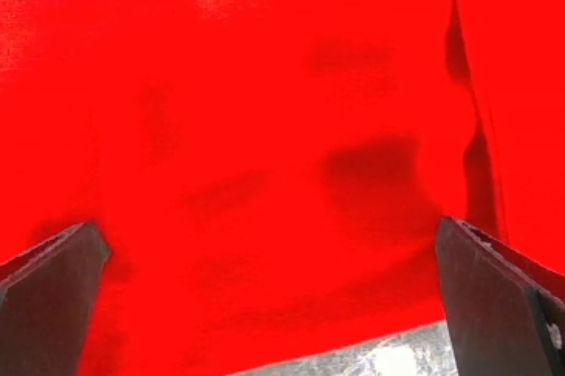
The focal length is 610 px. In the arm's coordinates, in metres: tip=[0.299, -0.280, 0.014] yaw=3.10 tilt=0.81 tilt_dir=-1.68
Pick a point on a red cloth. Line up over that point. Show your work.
Red cloth: at (155, 14)
Where the gripper would land: (264, 239)
Offset right in the image ≈ -0.025 m
Offset up in the image ≈ 0.053 m
Image right, in the arm's axes = (cos(yaw), sin(yaw)) = (cos(3.10), sin(3.10)) = (-0.999, 0.042)
Image up, in the arm's axes = (-sin(yaw), cos(yaw)) = (-0.042, -0.999)
Move = offset right * image right + offset up * image up = -0.025 * (-0.999, 0.042) + 0.053 * (-0.042, -0.999) = (0.023, -0.054) m
Goal = tip + move = (0.299, -0.280) + (0.023, -0.054) = (0.322, -0.334) m
Length of the move = sqrt(0.023^2 + (-0.054)^2) = 0.059 m
Lined up before the move (within 0.02 m)? 0.059 >= 0.02, so no
